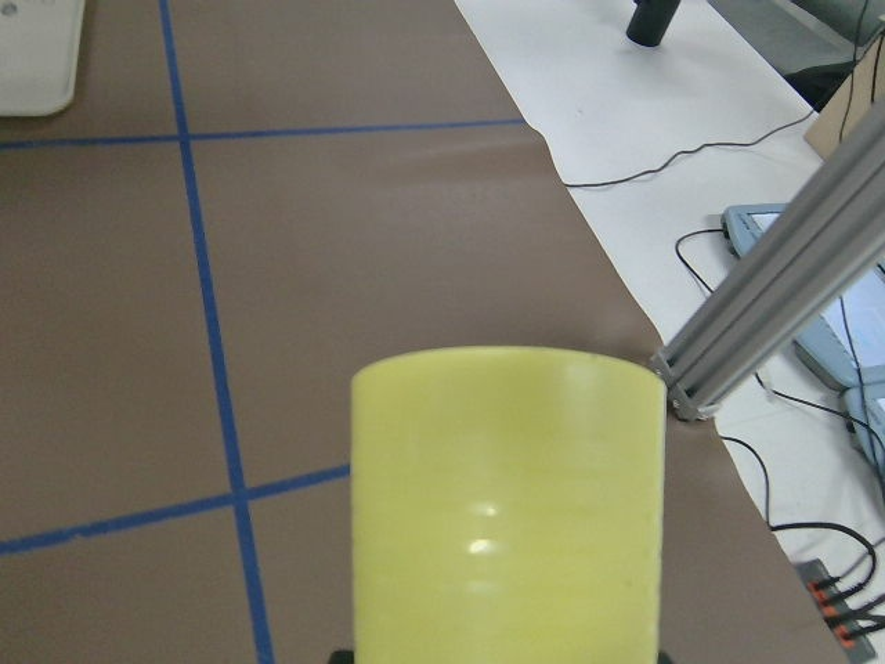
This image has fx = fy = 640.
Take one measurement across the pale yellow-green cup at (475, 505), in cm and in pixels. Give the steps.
Real size ≈ 5.9 cm
Endpoints: (353, 505), (661, 505)
Apparent size = 661 − 353 = 308 px
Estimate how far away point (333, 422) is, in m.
0.499
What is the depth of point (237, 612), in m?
0.410
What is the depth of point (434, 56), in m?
0.821
